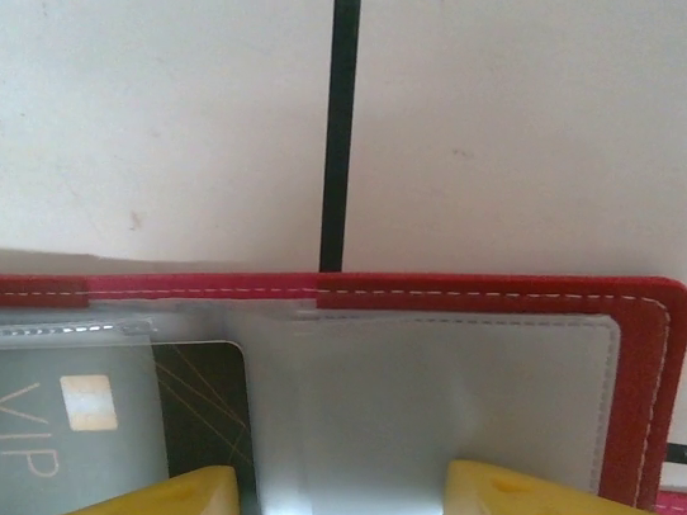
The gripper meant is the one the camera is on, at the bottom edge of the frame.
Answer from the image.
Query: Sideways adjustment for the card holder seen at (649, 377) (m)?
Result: It's 0.050 meters right.
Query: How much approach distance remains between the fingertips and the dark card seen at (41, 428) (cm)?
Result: Estimated 0.6 centimeters.
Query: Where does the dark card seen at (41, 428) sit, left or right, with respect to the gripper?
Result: left
